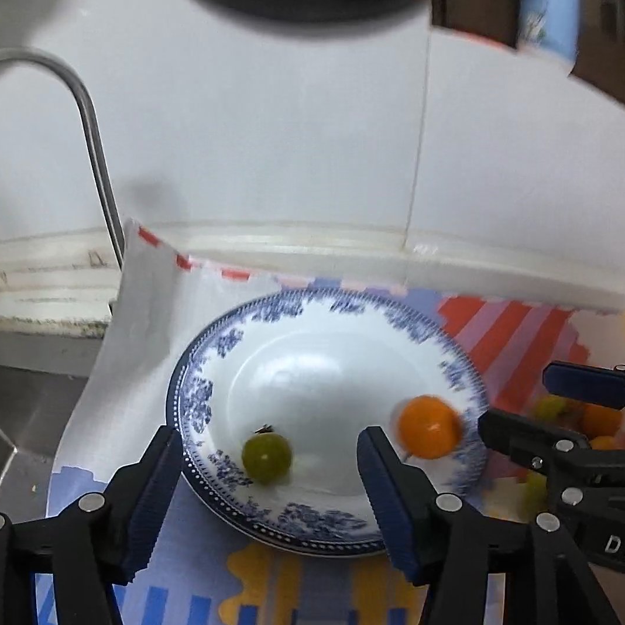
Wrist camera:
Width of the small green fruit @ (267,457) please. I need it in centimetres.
3.1
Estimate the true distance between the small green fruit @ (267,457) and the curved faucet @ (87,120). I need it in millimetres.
228
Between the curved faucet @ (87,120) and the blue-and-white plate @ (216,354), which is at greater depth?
blue-and-white plate
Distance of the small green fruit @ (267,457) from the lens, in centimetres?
18.9
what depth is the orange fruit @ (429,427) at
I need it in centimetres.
18.5
